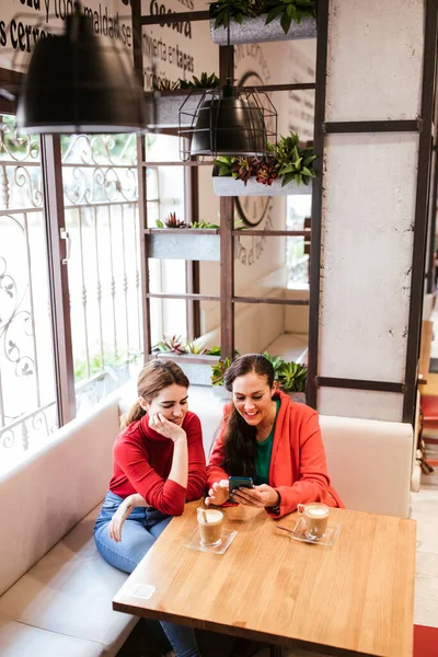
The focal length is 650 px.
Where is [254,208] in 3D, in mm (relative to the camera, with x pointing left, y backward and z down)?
(-346, -6312, -1167)

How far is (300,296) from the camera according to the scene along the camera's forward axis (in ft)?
23.6

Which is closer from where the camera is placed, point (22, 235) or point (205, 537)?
point (205, 537)

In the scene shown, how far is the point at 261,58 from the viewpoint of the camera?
20.7 ft

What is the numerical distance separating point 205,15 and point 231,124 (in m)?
1.10

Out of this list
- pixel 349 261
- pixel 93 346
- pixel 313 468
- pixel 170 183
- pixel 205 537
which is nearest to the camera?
pixel 205 537

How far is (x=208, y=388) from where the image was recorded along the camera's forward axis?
12.4 ft

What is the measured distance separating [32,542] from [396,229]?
82.3 inches

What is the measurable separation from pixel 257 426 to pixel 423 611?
4.06 ft

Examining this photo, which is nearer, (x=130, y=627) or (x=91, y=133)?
(x=91, y=133)

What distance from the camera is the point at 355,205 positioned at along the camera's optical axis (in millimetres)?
3041

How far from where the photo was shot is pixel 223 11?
3.05 m

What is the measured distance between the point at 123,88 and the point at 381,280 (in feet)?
6.72

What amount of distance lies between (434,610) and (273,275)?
464cm

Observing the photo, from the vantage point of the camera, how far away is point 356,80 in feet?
9.64

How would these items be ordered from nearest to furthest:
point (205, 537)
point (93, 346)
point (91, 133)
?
1. point (91, 133)
2. point (205, 537)
3. point (93, 346)

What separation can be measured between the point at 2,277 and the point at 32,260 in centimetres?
25

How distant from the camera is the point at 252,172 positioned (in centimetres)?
324

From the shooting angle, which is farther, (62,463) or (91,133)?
(62,463)

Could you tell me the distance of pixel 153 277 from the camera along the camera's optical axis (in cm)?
484

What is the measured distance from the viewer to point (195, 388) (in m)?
3.80

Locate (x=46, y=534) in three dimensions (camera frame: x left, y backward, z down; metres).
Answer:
(0.72, -2.71, 0.86)

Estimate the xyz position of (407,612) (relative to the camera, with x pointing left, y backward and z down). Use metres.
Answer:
(-0.52, -1.79, 0.78)
